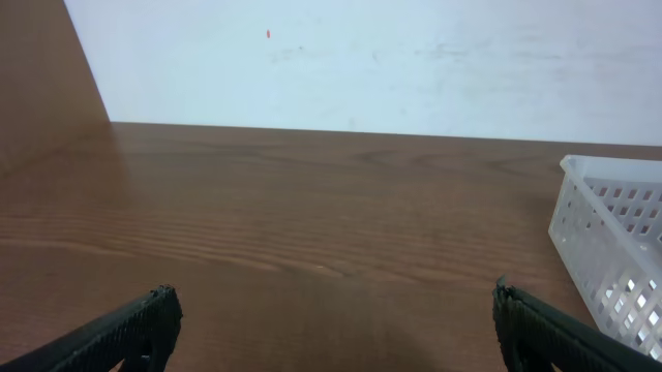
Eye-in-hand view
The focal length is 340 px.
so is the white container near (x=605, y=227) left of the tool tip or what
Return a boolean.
False
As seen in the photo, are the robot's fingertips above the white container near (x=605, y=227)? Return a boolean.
False.
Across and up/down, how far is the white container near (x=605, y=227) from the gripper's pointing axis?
It's 0.22 m right and 0.07 m down.
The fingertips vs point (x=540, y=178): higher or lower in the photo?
The fingertips are lower in the photo.
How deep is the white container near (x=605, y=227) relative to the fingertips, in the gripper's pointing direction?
0.15 m in the pointing direction.
